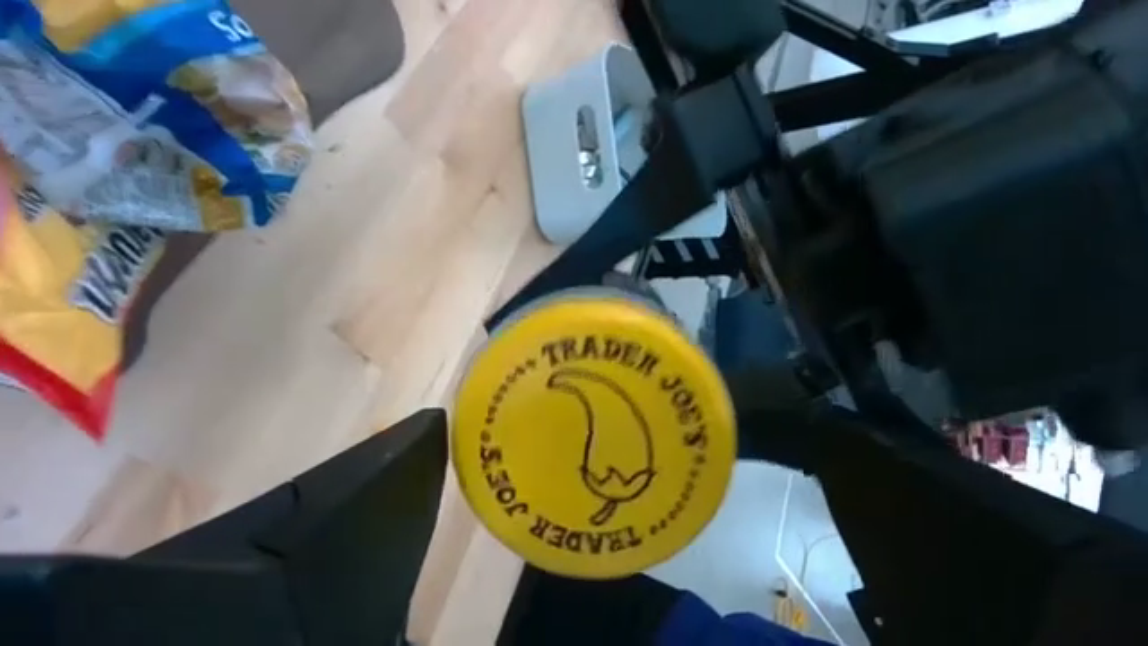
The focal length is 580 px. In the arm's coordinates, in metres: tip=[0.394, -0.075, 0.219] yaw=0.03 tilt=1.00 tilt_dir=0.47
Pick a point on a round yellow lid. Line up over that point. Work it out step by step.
Round yellow lid: at (592, 456)
Going straight down, the gripper lands at: (632, 429)
Error right in the picture: about -0.015 m
Error up in the picture: about -0.003 m
Picture right, in the arm's axes = (cos(yaw), sin(yaw)) = (cos(0.03), sin(0.03)) = (1.000, 0.030)
Picture up, in the arm's axes = (-sin(yaw), cos(yaw)) = (-0.030, 1.000)
Move = error right * picture right + error up * picture up = -0.015 * (1.000, 0.030) + (-0.003) * (-0.030, 1.000) = (-0.015, -0.003) m
New position = tip + move = (0.394, -0.075) + (-0.015, -0.003) = (0.379, -0.078) m
Distance to move = sqrt((-0.015)^2 + (-0.003)^2) = 0.015 m
Lined up to begin with (within 0.02 m)? 0.015 < 0.02, so yes
